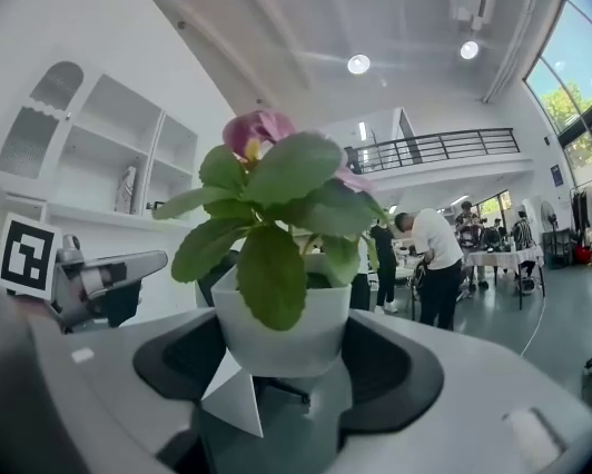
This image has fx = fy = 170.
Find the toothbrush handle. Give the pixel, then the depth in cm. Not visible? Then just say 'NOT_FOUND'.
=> NOT_FOUND
Compare the depth of point (374, 178) and point (151, 224); which is closer to the camera?
=> point (151, 224)
Where in the image do you see a white pot, and how far from the camera (in cm)? Not visible? Then just say 'NOT_FOUND'.
=> (287, 355), 9.1 cm
Range to point (181, 131)?
=> 81.2 cm
